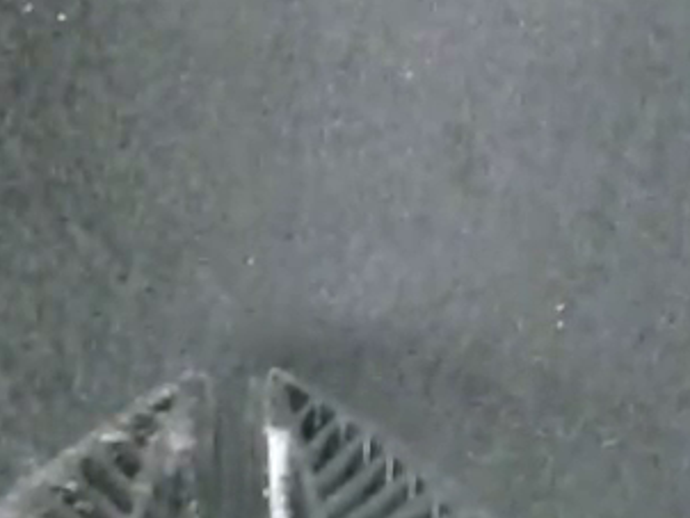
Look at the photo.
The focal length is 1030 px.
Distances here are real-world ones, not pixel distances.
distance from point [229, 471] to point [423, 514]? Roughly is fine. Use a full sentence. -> As the crow flies, point [229, 471] to point [423, 514] is 0.04 m.
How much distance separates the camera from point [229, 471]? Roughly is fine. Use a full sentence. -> The camera sees point [229, 471] at a depth of 0.14 m.
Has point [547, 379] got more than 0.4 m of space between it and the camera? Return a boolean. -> False
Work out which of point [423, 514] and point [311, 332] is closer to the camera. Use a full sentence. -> Point [423, 514] and point [311, 332] differ in depth, and the closer of them is point [423, 514].
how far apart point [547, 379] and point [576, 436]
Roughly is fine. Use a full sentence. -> Measured in 3D, the distance from point [547, 379] to point [576, 436] is 0.01 m.
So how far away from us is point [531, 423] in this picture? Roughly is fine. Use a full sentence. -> From the lens, point [531, 423] is about 0.16 m away.
